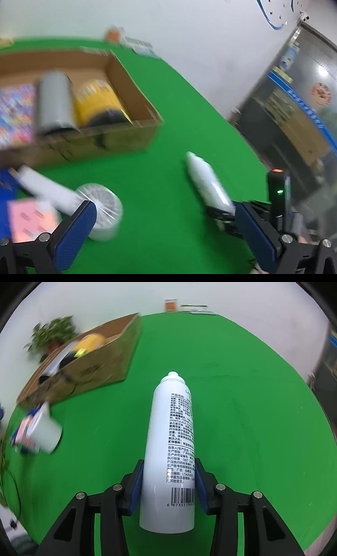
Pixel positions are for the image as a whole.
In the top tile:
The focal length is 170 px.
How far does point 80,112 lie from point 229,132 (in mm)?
509

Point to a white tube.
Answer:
(48, 190)

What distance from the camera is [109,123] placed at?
0.243 metres

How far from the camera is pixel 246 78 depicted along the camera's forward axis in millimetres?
1845

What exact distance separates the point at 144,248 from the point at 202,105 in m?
0.561

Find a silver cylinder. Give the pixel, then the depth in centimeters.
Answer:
[53,104], 19.8 centimeters

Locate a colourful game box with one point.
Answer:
(2, 117)

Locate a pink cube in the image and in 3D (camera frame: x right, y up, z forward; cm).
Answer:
(29, 217), at (-14.1, -7.7, 10.9)

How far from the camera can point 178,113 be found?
1.692 feet

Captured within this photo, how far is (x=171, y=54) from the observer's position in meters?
1.154

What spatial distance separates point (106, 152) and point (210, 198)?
0.661ft

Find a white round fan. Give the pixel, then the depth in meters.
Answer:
[102,209], 0.160 meters

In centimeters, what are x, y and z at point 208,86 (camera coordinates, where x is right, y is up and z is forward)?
(40.9, 52.2, 164.7)

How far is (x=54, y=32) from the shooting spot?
0.619 m

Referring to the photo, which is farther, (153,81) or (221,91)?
(221,91)

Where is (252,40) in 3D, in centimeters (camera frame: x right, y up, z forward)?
(85.7, 101.2, 136.0)

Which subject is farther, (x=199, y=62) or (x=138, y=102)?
(x=199, y=62)

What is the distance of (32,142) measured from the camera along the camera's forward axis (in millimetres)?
170

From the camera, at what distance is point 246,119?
2296 millimetres

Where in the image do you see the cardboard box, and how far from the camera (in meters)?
[124,139], 0.273 meters

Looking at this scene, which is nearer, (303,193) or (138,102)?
(138,102)

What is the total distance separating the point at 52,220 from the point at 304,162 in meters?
2.429

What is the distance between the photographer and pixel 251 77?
74.12 inches
